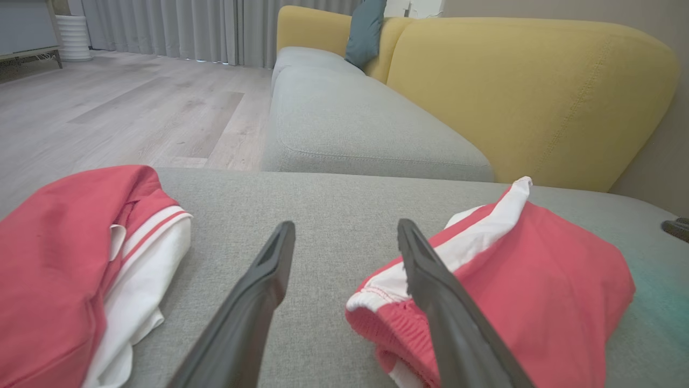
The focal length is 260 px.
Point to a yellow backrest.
(527, 91)
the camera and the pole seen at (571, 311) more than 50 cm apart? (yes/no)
No pole in view
